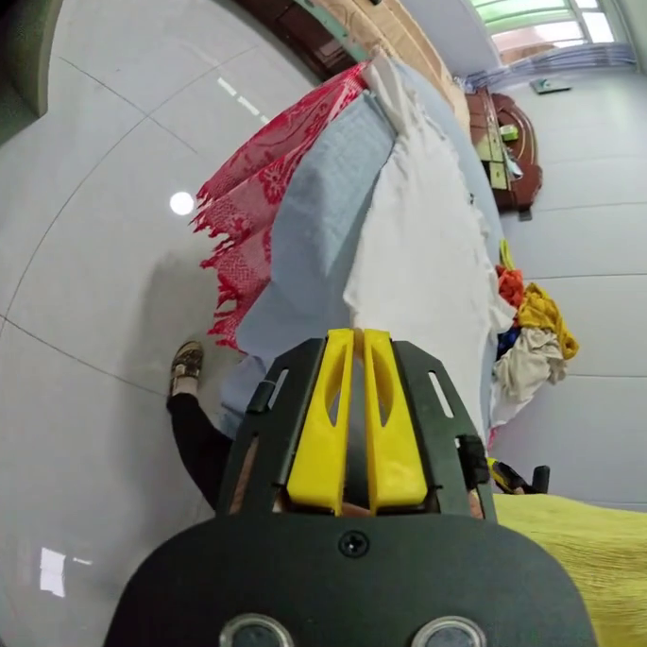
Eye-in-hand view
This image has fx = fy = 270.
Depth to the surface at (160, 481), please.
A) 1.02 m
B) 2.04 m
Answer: A)
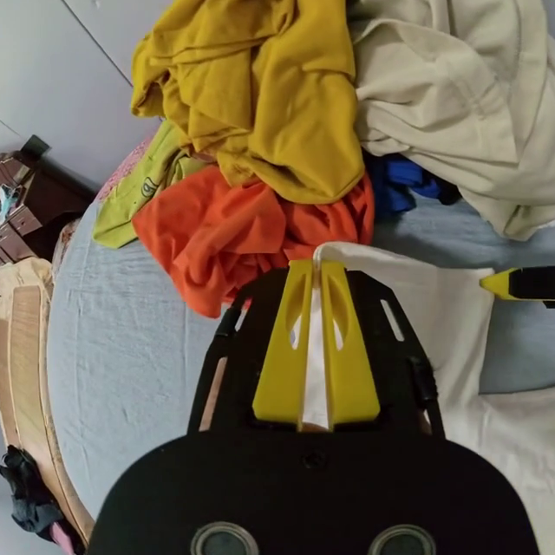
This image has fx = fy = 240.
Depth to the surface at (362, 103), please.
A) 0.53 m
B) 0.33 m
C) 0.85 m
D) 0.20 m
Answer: D)
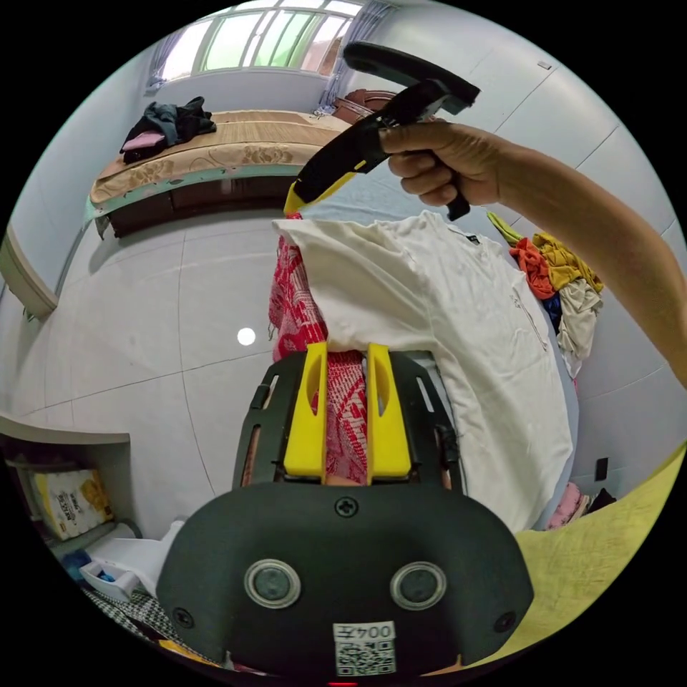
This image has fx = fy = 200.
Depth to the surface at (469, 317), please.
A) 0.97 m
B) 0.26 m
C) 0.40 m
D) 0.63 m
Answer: C)
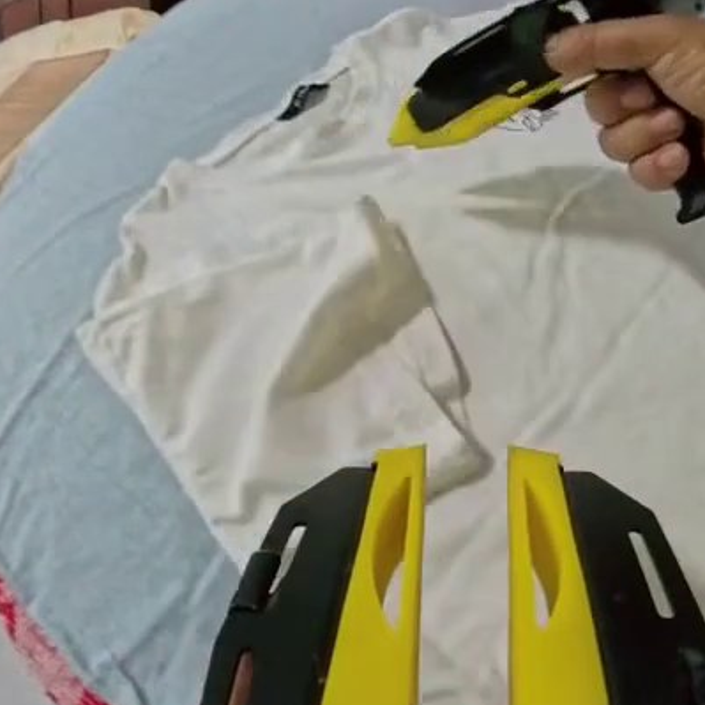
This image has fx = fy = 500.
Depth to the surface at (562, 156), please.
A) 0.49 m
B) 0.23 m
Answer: A)
